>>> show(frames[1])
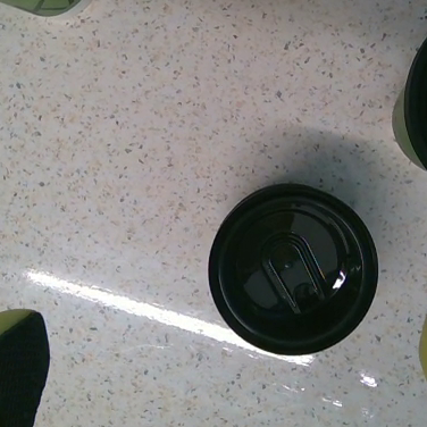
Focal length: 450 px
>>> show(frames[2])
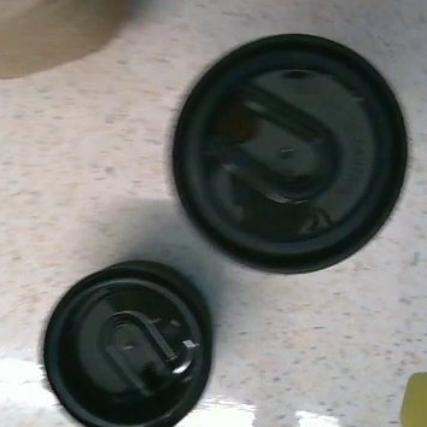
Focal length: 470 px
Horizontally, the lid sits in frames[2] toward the right.
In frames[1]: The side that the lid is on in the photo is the right.
